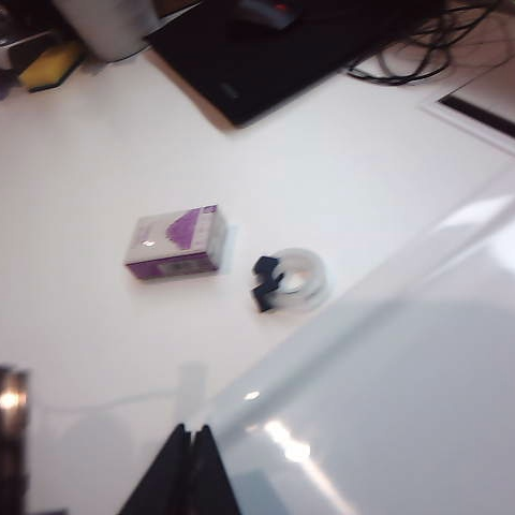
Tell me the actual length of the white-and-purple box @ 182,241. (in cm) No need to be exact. Roughly 8 cm at its longest.
